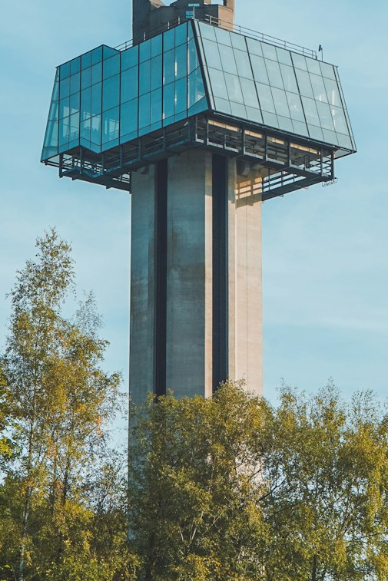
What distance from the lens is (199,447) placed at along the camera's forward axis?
161 ft

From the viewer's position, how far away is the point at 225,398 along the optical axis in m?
50.5

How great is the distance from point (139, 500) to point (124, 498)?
0.74 meters

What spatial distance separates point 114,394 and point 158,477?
3.87m

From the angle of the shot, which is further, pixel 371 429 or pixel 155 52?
pixel 155 52

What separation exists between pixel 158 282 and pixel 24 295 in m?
27.5

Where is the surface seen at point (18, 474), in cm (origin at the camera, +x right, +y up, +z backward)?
(-593, -620, -4473)

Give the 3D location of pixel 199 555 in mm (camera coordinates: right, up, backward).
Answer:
(194, -9318, -46729)

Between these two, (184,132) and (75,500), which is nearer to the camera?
(75,500)

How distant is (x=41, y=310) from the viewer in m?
46.0

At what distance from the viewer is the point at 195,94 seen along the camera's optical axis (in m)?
71.5

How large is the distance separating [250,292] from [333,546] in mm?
27587

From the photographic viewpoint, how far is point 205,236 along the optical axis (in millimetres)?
72939

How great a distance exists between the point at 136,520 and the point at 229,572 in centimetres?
389

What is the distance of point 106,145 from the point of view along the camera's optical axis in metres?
76.0

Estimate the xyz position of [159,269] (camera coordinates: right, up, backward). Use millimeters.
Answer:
(-1940, 1215, -73873)

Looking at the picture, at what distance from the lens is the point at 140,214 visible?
249ft

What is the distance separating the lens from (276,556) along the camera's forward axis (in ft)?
158

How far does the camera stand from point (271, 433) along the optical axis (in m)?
50.2

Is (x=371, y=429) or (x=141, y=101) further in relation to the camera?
(x=141, y=101)

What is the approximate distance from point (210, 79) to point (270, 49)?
22.8 feet
